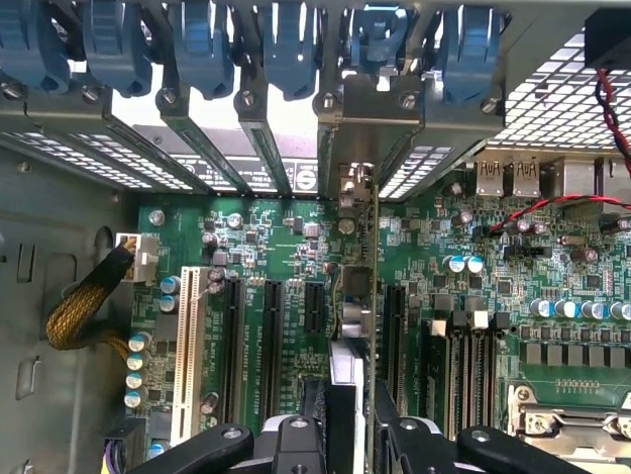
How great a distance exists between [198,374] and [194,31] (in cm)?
16.3

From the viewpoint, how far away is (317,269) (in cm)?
20.9

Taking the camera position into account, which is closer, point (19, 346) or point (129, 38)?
point (129, 38)

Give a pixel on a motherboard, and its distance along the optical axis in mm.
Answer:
[294, 248], 210 mm

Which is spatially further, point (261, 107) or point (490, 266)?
point (490, 266)

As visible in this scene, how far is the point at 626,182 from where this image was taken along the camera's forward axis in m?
0.180

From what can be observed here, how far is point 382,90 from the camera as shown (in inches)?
3.93

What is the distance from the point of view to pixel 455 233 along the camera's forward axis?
0.209 m

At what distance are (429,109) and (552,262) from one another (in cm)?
15.0

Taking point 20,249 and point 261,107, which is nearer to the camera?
point 261,107

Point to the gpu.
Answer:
(354,328)

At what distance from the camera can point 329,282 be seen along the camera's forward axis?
208 mm

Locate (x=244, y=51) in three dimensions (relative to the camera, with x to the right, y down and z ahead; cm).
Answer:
(-1.7, -4.6, 9.8)

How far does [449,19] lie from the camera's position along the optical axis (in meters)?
0.087

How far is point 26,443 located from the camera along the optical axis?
5.72 inches

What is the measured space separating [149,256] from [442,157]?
5.63 inches

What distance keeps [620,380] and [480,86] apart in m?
0.194

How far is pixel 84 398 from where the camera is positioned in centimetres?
18.0

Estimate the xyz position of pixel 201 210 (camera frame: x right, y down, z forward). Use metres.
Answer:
(-0.061, -0.014, 0.212)
